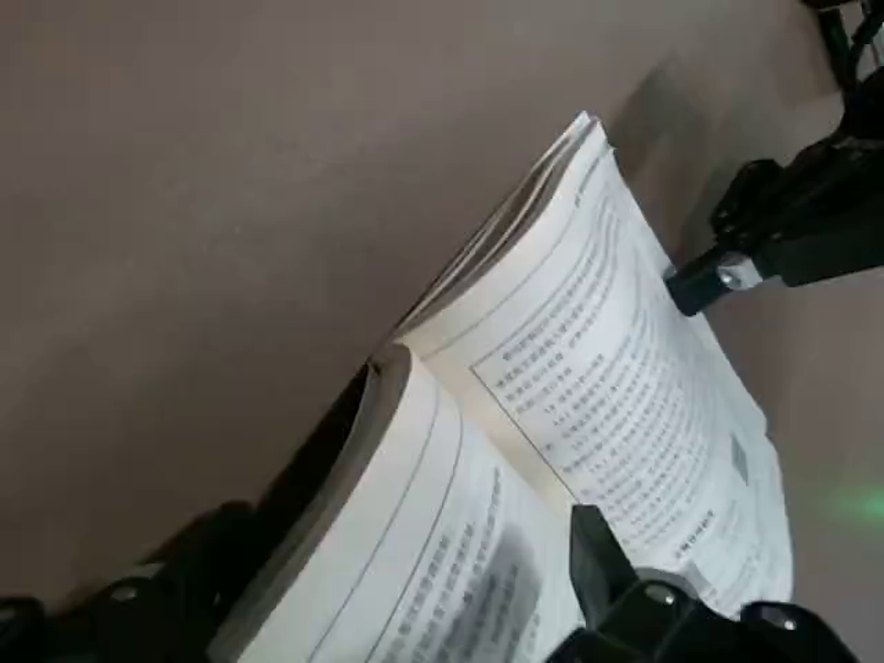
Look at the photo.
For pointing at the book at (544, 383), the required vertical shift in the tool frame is up.
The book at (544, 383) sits 7 centimetres from the gripper's fingertips.
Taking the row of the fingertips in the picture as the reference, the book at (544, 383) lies above it.
